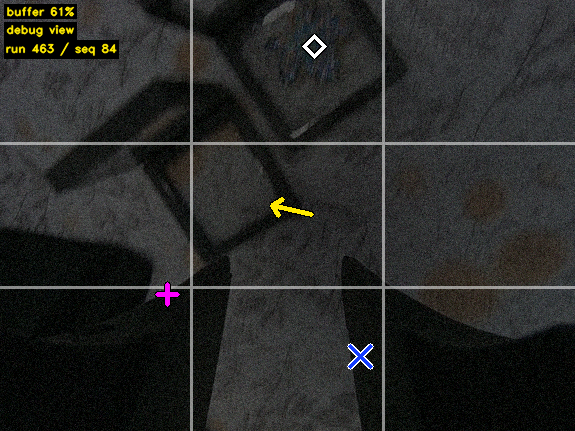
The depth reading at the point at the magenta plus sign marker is 4 inches.
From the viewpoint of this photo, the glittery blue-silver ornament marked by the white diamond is 7 inches away.
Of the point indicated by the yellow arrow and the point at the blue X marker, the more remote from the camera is the point indicated by the yellow arrow.
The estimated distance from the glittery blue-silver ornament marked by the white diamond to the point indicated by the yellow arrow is 3 inches.
